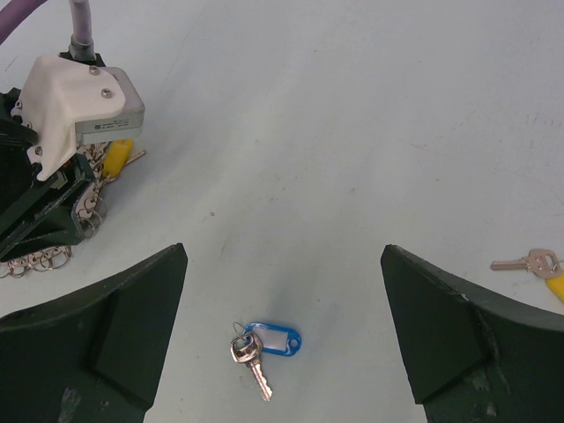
Input: Relative to the yellow-headed key seen at <120, 149>, is steering to the right a move away from or toward it?
Output: away from
Input: Gust hitting the yellow-headed key seen at <120, 149> on its outward-facing side: would it move right or left in the photo?
Output: right
